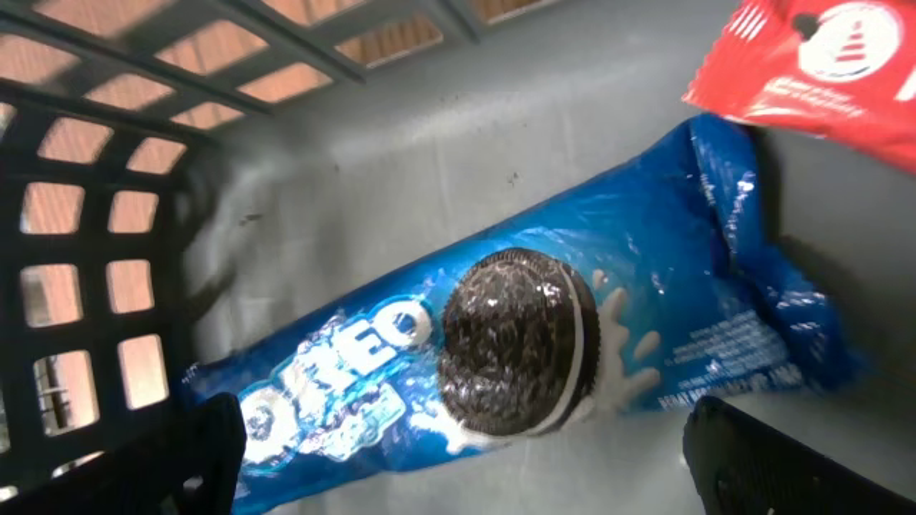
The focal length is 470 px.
| sideways and up-down fingertip shift to the red stick pack | 3 inches right, then 3 inches up |
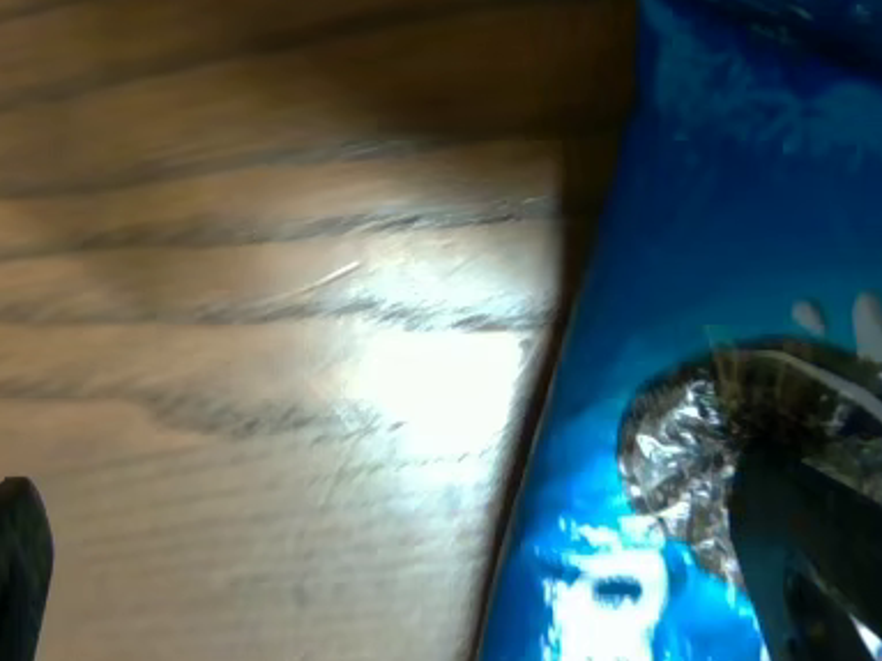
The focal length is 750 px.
| sideways and up-down fingertip shift to the blue packet | 2 inches right, then 1 inch up |
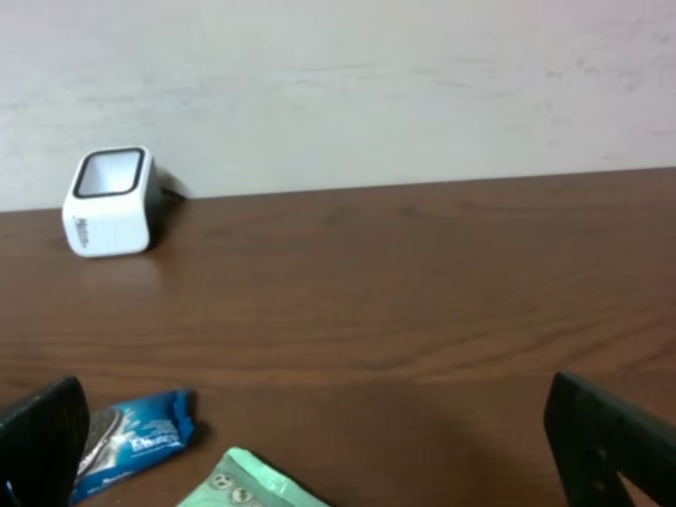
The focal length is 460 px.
| sideways and up-down fingertip shift to the blue Oreo packet at (140, 430) | 4 inches left, then 5 inches down |
